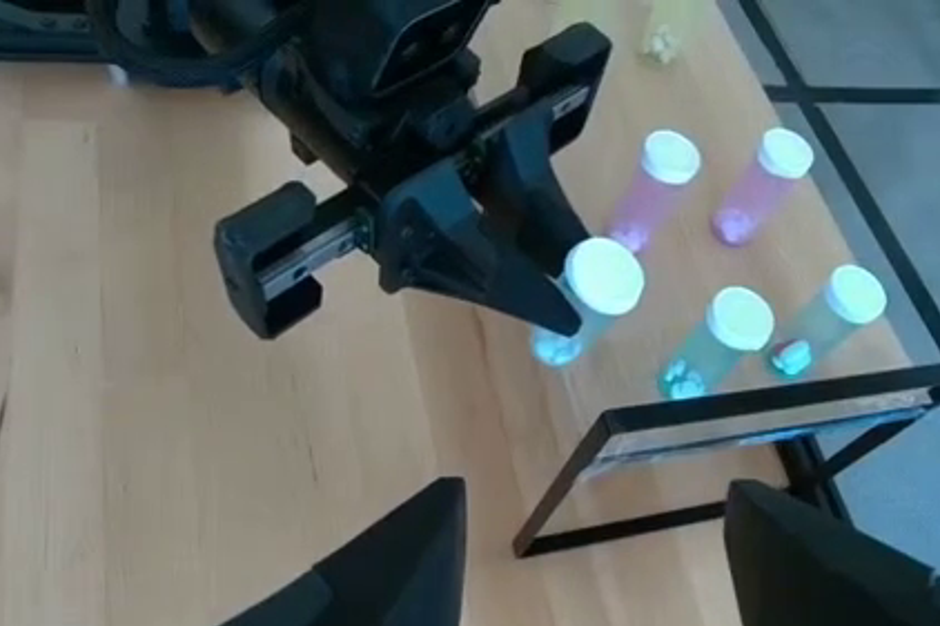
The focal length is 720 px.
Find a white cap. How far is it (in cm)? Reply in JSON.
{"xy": [740, 315], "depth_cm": 29.2}
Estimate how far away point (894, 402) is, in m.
0.342
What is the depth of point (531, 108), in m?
0.278
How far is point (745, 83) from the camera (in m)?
0.465
